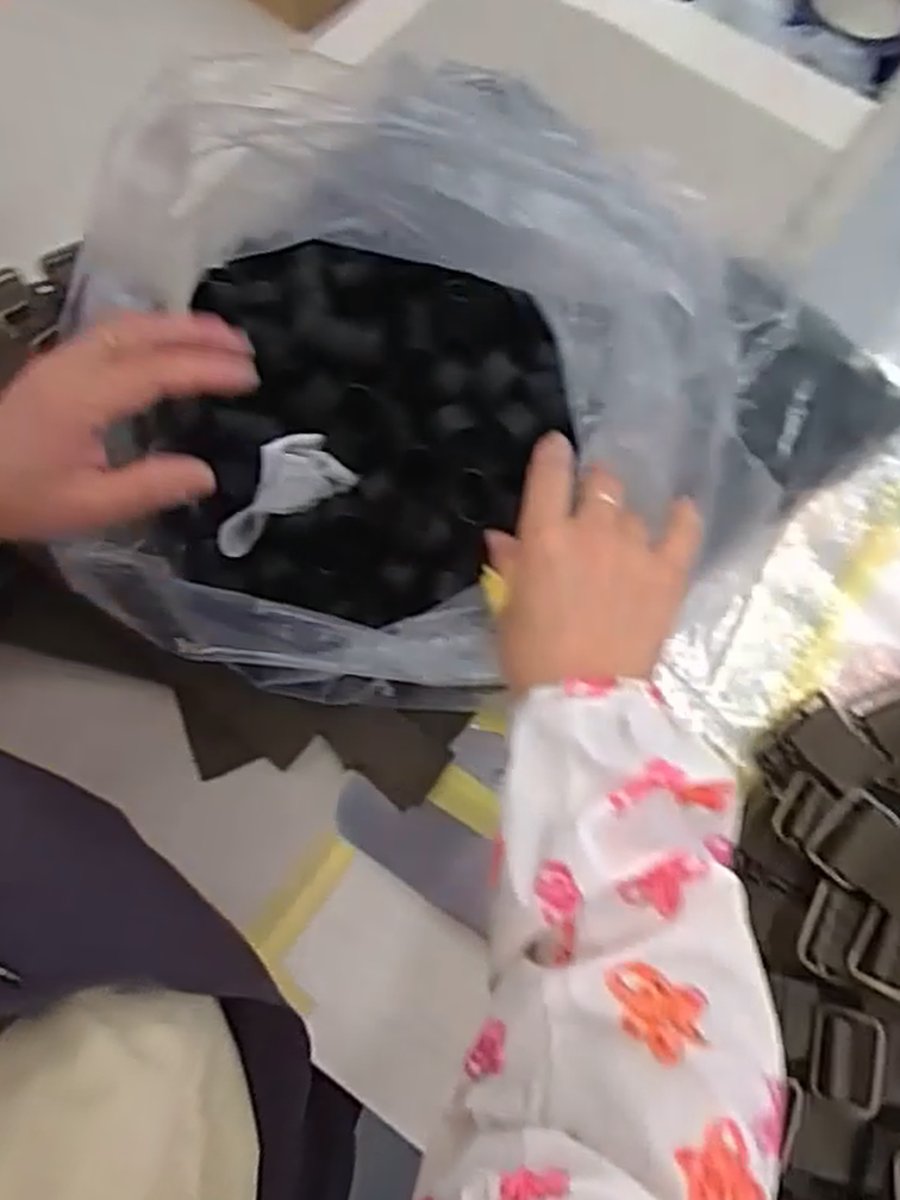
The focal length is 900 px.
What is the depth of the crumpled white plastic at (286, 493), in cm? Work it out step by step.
Edges: (220, 553), (351, 470)
True size ≈ 8.2 cm
Apparent size = √((351 − 220)² + (553 − 470)²) = 155 px
Depth = focal length × true size / apparent size = 900 × 8.2 / 155 = 47.6 cm
